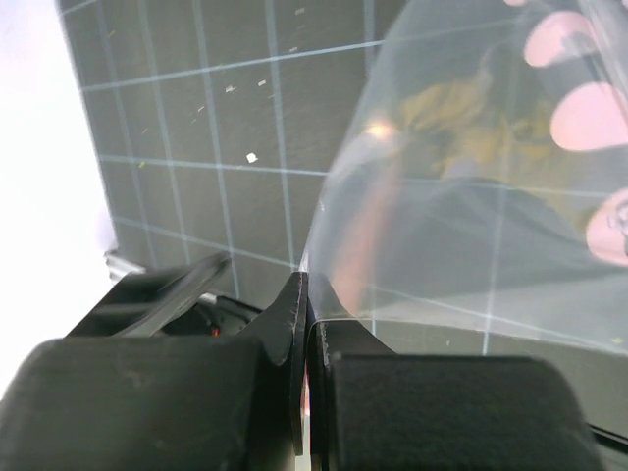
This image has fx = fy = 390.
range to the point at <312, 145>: 370 mm
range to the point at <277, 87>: 374 mm
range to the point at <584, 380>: 286 mm
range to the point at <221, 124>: 439 mm
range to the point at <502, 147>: 279 mm
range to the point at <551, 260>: 282 mm
